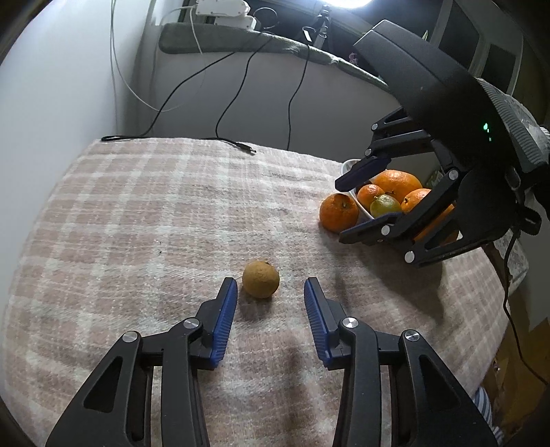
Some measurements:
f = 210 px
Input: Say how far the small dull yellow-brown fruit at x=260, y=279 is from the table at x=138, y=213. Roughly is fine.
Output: The small dull yellow-brown fruit at x=260, y=279 and the table at x=138, y=213 sit about 12 cm from each other.
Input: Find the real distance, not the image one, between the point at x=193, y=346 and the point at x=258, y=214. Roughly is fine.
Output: distance from the point at x=193, y=346 to the point at x=258, y=214 is roughly 14 cm
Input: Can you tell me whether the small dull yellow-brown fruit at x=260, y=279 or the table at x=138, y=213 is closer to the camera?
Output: Between the table at x=138, y=213 and the small dull yellow-brown fruit at x=260, y=279, the nearer to the camera turns out to be the small dull yellow-brown fruit.
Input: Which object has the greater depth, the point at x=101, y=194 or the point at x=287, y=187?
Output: For the point at x=101, y=194 versus the point at x=287, y=187, the deeper object is the point at x=287, y=187.
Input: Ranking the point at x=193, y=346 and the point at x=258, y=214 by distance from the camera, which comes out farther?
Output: Comparing the point at x=193, y=346 with the point at x=258, y=214, the object at greater depth is the point at x=258, y=214.
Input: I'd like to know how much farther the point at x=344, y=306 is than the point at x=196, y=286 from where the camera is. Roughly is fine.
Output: From the viewpoint, the point at x=344, y=306 is farther than the point at x=196, y=286 by approximately 2 cm.
